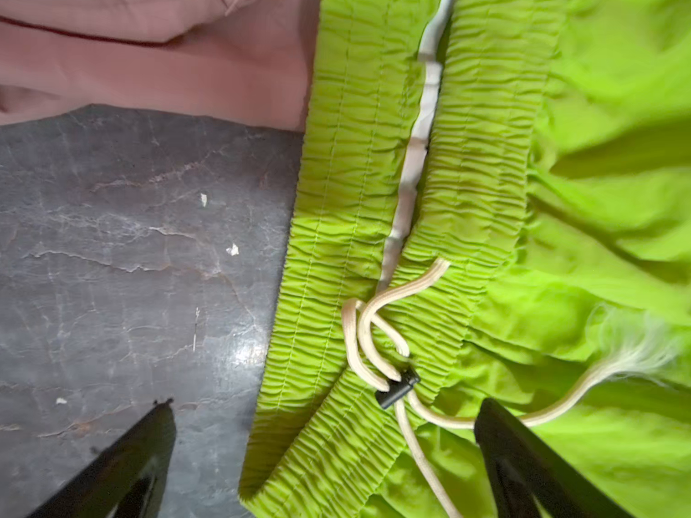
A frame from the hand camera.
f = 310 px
Input: What's the lateral misalignment of the pale drawstring relative to the jaws (centimetres)? A rough figure will do.
Output: right by 16
Input: Advance the TCP 4.1 centimetres along its approach direction: would it remain short of the pale drawstring?
Output: Yep.
